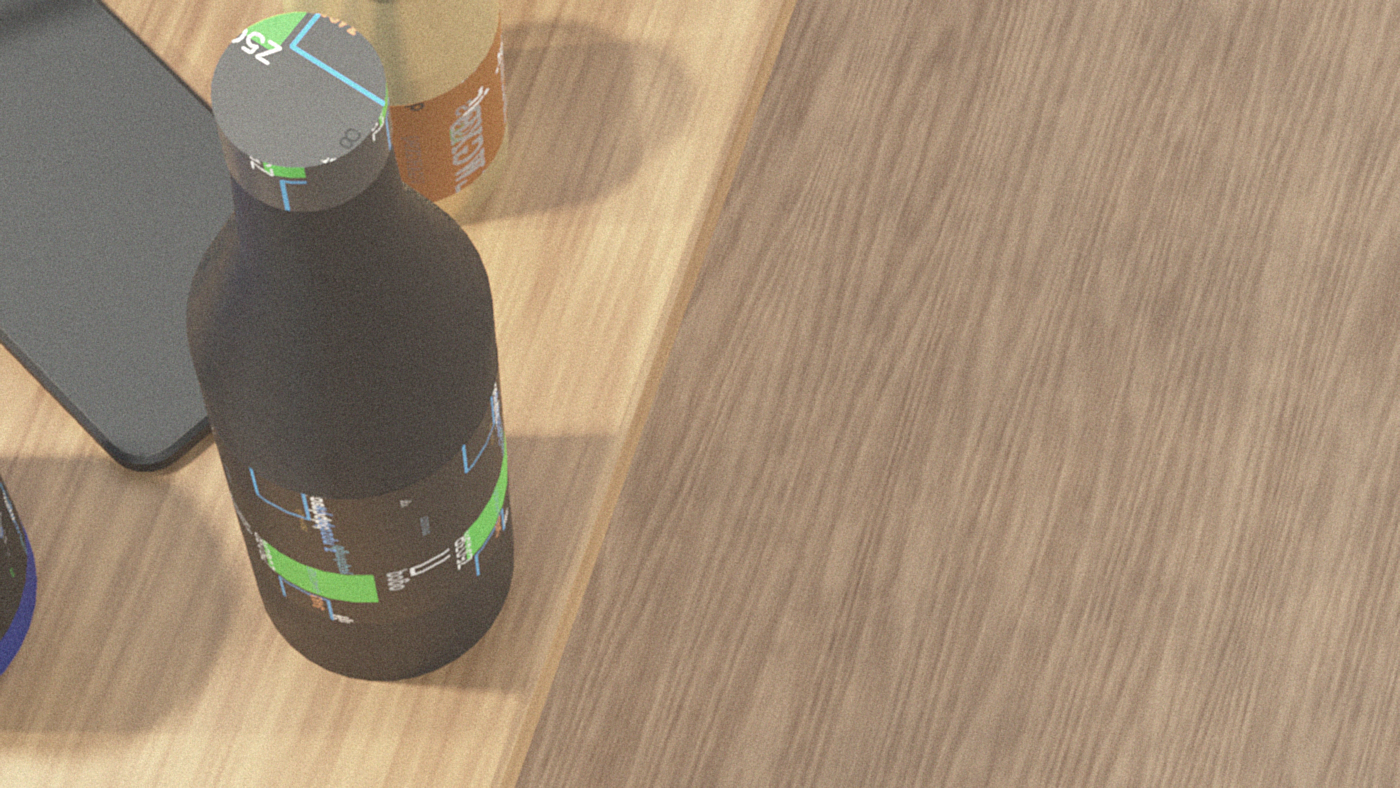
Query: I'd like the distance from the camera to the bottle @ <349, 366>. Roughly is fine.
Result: approximately 656 millimeters
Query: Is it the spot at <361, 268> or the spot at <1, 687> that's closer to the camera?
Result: the spot at <361, 268>
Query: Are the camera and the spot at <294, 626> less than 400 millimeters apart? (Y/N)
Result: N
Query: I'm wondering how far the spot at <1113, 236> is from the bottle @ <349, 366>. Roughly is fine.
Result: approximately 1078 millimeters
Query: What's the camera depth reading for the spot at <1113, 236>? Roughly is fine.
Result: approximately 1698 millimeters
